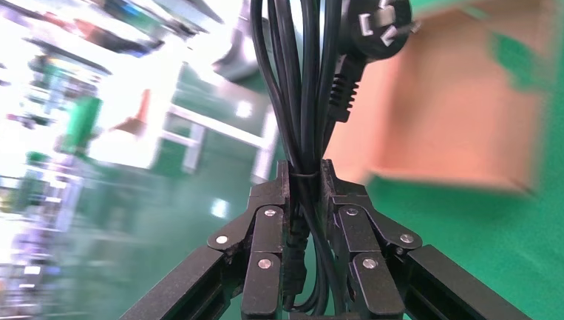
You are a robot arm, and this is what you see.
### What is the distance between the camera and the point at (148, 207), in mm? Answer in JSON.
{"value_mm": 2984}

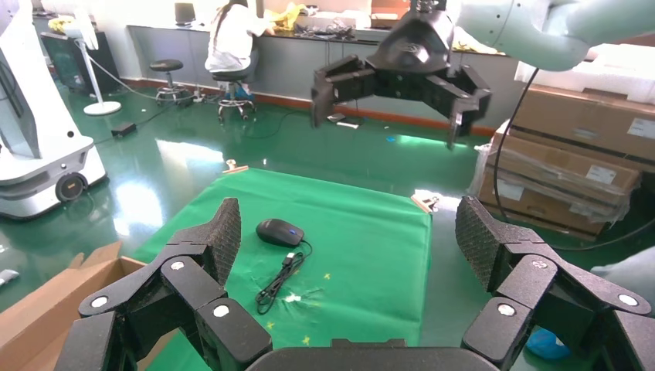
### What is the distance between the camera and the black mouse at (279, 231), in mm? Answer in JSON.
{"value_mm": 746}

